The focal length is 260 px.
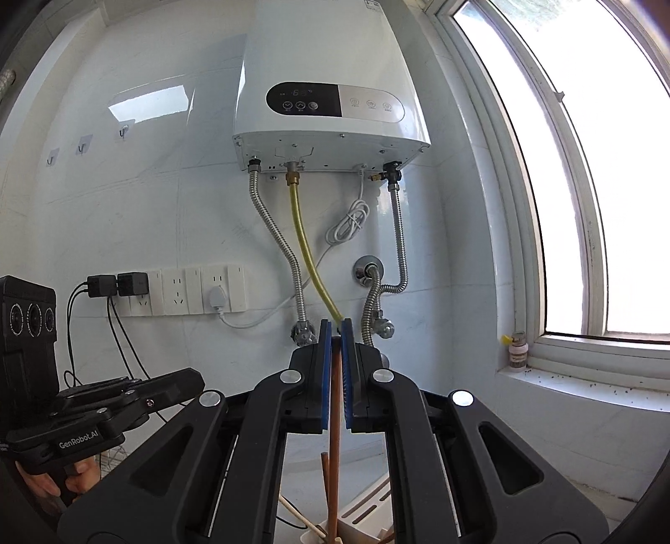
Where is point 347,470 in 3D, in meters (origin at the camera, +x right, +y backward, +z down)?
(0.032, -0.448, 0.472)

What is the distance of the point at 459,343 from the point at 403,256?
28.1 centimetres

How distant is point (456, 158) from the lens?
1.679 feet

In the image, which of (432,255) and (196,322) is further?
(432,255)

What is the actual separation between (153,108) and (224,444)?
708mm

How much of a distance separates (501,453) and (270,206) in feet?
1.644

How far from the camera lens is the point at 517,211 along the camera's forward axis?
1.420ft

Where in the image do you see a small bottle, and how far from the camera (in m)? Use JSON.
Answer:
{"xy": [518, 352], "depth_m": 0.393}

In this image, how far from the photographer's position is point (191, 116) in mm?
454

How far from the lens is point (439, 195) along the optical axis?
23.22 inches

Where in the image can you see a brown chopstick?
(334, 452)

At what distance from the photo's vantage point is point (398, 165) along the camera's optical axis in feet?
1.580

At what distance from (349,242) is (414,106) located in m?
0.304

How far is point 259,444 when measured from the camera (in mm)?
50

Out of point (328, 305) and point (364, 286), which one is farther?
point (364, 286)

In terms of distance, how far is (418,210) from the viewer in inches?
22.45

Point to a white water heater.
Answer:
[331,84]

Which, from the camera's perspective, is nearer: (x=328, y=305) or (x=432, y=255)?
(x=328, y=305)

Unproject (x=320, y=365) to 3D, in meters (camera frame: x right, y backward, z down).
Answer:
(-0.005, -0.088, 0.037)

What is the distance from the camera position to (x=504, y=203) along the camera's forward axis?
457mm
